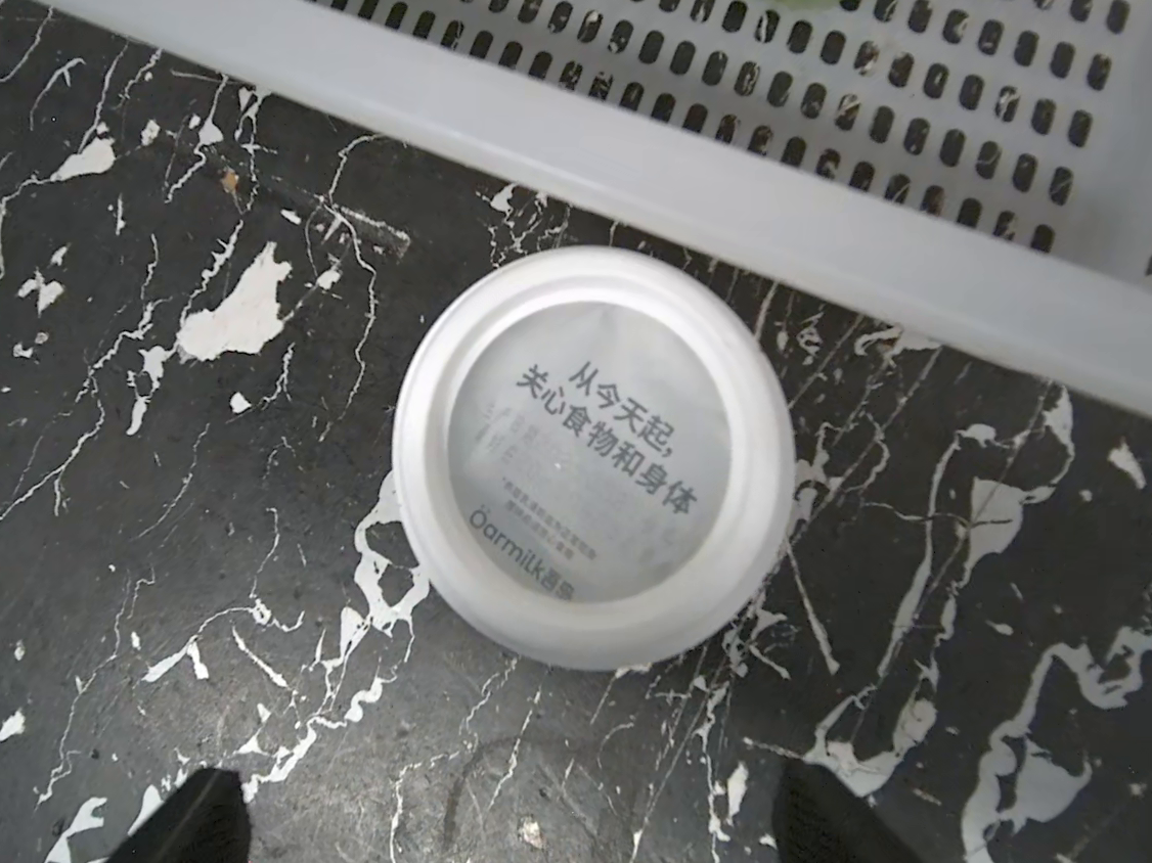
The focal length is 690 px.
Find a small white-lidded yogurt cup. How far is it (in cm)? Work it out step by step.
Position in the image: (591, 433)
Opposite edges: (398, 489), (790, 426)
Size in pixels = √((790 − 398)² + (489 − 426)²) = 397 px
Physical size ≈ 6.7 cm
Depth = focal length × physical size ÷ size in pixels = 690 × 6.7 ÷ 397 = 11.6 cm
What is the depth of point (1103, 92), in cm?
18.2
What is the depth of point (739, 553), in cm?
11.5
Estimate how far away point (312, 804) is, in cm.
18.9
